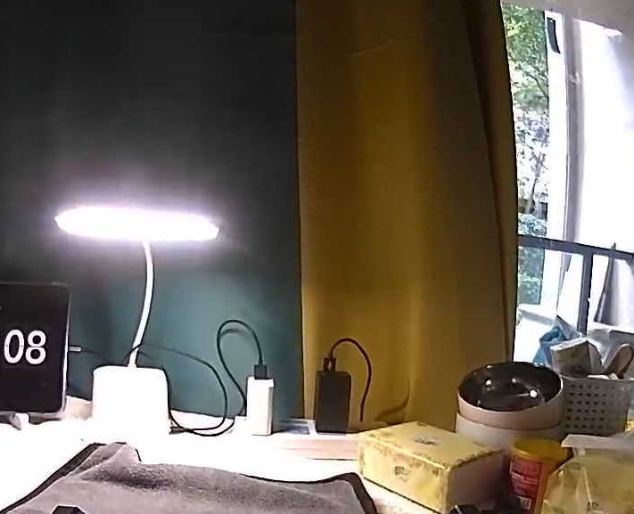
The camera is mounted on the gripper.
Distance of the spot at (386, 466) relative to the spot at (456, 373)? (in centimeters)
18.5 cm.
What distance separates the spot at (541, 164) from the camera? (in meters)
2.465 m.
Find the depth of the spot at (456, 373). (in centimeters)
65.0 cm.
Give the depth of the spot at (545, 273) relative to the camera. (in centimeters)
245.1 cm.
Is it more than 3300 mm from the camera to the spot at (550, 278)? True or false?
False.
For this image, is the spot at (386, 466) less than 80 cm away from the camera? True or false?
True.
